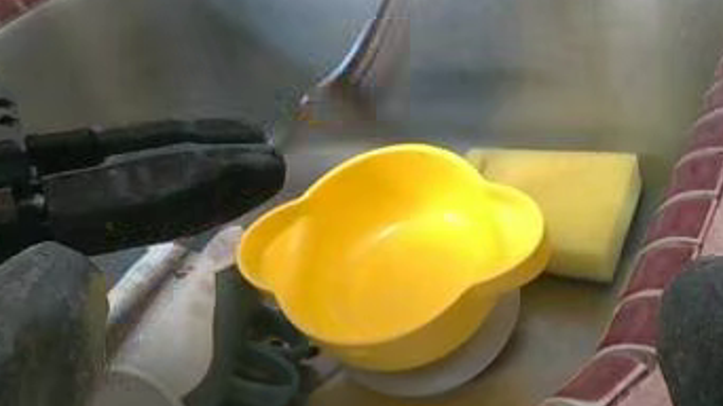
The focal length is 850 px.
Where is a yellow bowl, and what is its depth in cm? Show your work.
Location: (390, 261)
Edge pixels: (304, 332), (478, 174)
Apparent span = sqrt((478 - 304)**2 + (332 - 174)**2) = 235 px
Real span ~ 10.6 cm
Distance = focal length * real span / apparent span = 850 * 10.6 / 235 = 38.3 cm
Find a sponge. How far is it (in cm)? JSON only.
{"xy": [584, 191], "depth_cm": 42.7}
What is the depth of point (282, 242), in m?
0.423
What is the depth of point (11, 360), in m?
0.075
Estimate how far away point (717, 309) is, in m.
0.086
